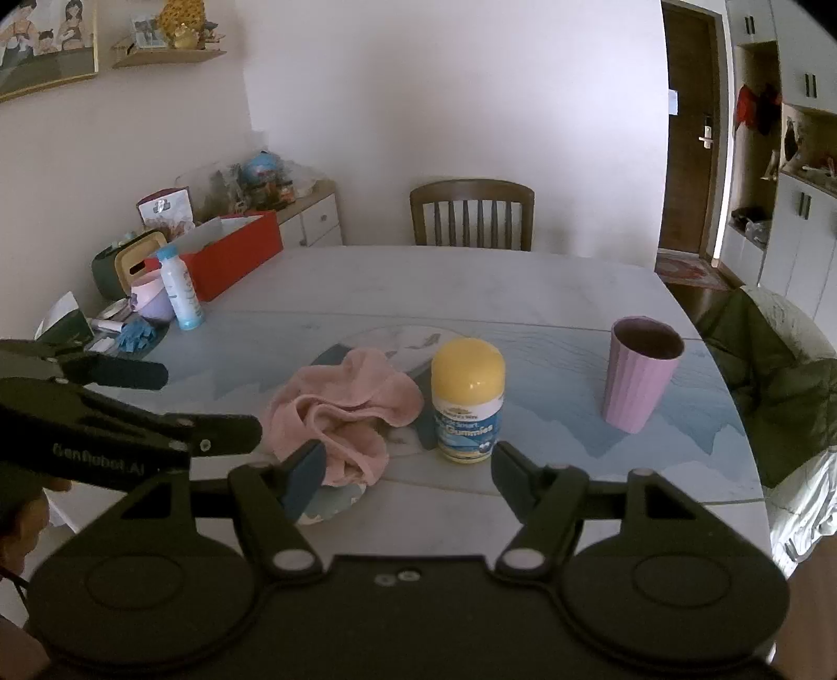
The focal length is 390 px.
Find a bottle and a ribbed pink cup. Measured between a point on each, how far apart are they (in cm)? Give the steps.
Bottle: pixel (466, 369), depth ≈ 29.6 cm
Ribbed pink cup: pixel (634, 400), depth ≈ 32.6 cm
Offset in the image plane ≈ 17.5 cm
Depth offset = 32.6 - 29.6 = 3.0 cm
Distance = √(offset in the image plane² + depth offset²) = √(17.5² + 3.0²) = 17.8 cm
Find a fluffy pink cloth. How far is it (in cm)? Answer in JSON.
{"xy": [329, 405], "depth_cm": 35.6}
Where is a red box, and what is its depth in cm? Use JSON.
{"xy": [219, 258], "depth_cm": 72.2}
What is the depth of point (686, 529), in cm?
5.4
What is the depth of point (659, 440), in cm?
33.8
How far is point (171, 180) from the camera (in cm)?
100.2
